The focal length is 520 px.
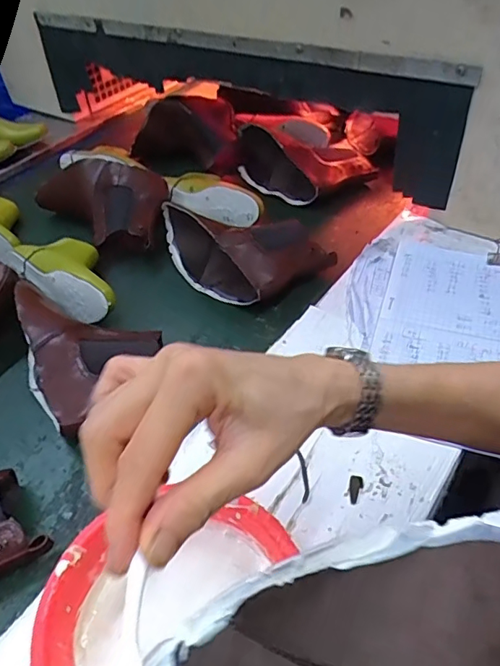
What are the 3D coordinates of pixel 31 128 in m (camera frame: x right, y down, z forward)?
(-0.470, -0.441, 1.114)

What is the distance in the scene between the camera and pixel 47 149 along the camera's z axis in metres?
1.137

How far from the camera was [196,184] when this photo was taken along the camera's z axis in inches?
35.57

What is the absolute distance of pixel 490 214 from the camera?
28.87 inches

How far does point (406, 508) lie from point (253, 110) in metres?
0.934

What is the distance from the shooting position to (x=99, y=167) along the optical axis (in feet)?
2.907

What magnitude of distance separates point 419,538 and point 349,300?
432 mm

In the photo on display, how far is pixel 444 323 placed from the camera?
2.078 feet

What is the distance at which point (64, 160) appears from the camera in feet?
3.421

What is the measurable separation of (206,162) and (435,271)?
1.735 ft

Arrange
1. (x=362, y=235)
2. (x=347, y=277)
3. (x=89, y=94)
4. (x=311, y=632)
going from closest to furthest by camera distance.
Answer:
1. (x=311, y=632)
2. (x=347, y=277)
3. (x=362, y=235)
4. (x=89, y=94)

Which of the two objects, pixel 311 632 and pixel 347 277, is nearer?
pixel 311 632

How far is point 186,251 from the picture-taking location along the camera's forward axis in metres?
0.846

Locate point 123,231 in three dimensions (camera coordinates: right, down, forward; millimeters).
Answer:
(-199, -160, 817)

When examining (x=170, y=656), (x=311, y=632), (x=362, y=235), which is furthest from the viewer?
(x=362, y=235)

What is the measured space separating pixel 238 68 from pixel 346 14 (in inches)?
8.16

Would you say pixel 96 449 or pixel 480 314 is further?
pixel 480 314

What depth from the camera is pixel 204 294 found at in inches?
30.49

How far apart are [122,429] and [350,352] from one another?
0.136 metres

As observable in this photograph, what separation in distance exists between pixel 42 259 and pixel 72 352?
0.247 meters

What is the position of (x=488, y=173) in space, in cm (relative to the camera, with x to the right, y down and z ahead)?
(32.3, -21.6, 70.1)

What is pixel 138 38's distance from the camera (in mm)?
940

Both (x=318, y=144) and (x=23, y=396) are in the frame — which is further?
(x=318, y=144)
